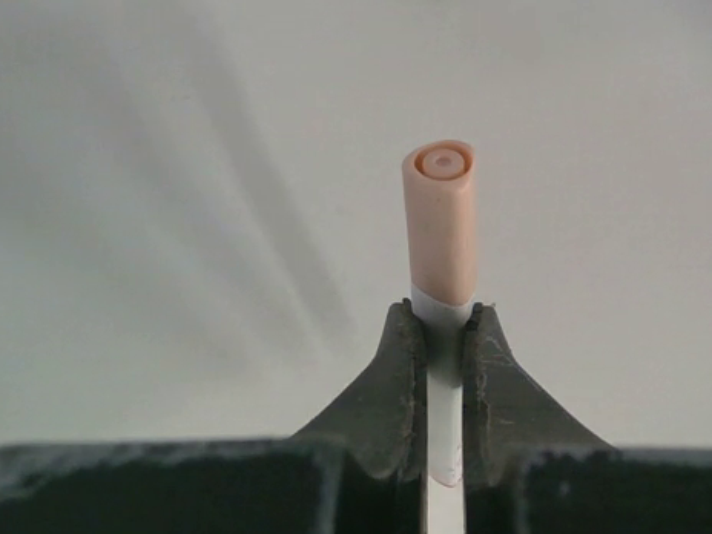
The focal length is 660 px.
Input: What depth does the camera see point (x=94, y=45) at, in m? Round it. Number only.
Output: 0.21
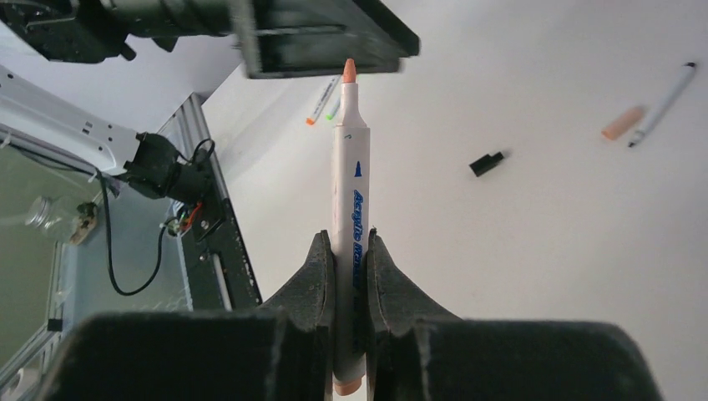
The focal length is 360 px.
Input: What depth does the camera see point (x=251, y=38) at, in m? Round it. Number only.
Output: 0.19
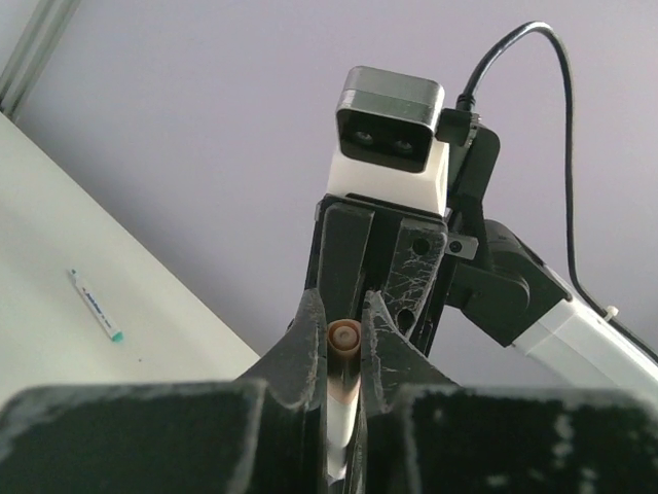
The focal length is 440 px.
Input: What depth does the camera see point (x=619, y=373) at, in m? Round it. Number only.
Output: 0.30
